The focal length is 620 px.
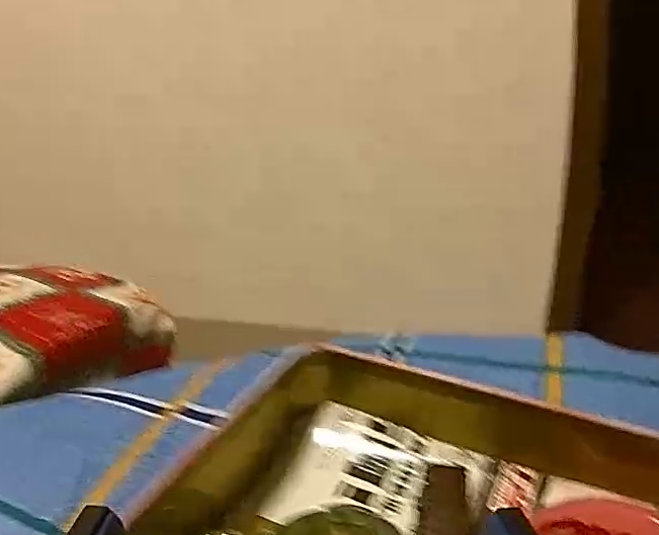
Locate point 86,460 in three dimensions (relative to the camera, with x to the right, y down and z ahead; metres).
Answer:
(-0.096, 0.074, 0.224)

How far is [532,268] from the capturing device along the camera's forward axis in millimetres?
1248

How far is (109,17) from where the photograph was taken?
119.5 centimetres

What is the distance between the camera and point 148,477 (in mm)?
218

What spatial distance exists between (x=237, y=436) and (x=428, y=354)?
0.428 ft

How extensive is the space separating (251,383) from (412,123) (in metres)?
0.985

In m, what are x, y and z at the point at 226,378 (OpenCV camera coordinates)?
(-0.047, 0.051, 0.281)

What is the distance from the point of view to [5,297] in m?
0.437

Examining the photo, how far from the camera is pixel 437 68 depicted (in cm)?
113.1

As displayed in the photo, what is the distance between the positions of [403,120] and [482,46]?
0.703ft

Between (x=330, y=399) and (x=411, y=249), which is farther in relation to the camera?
(x=411, y=249)

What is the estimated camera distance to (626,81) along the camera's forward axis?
2.404 m

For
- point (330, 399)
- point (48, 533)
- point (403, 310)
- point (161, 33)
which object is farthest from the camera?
point (403, 310)

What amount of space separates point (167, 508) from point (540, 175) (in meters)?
1.136

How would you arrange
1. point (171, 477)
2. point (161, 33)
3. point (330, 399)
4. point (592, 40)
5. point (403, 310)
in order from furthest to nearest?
1. point (403, 310)
2. point (161, 33)
3. point (592, 40)
4. point (330, 399)
5. point (171, 477)

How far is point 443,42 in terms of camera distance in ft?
3.644

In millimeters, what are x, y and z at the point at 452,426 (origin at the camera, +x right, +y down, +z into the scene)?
(45, 56, 216)

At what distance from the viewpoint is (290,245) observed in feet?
4.370

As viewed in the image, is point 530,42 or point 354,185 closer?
point 530,42

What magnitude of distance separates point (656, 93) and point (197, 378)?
272.4 cm

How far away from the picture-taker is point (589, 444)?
0.191m

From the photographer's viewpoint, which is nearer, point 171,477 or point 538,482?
point 171,477

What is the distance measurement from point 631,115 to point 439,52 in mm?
1764
